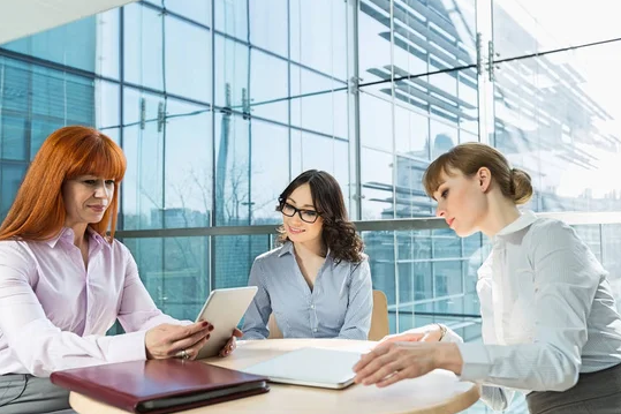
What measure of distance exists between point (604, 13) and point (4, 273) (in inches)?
239

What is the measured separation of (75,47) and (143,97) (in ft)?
3.40

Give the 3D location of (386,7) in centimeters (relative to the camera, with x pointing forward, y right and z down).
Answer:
(874, 113, -297)

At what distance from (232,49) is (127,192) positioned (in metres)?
2.62

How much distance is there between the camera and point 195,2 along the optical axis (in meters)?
8.16

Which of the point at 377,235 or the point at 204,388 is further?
the point at 377,235

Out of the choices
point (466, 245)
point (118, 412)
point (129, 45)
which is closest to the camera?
point (118, 412)

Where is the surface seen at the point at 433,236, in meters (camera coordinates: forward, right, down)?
(5.86, 1.24, 0.30)

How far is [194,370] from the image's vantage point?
1.24 m

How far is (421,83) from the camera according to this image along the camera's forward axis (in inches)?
319

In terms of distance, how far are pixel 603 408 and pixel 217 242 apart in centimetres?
600

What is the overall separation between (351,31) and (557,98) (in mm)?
3720

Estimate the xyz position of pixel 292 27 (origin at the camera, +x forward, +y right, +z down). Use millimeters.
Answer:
(9321, -295, -2863)

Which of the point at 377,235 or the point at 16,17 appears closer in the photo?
the point at 16,17

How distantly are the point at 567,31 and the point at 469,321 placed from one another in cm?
323

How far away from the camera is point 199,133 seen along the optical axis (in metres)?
7.92

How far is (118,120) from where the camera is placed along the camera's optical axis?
7694 millimetres

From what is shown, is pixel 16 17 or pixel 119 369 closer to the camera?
pixel 119 369

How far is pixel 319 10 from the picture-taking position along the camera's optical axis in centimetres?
934

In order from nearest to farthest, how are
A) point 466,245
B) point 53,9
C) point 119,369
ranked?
point 119,369 → point 53,9 → point 466,245

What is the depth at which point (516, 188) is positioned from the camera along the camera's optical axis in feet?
5.15

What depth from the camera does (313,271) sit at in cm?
240

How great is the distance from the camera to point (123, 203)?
302 inches
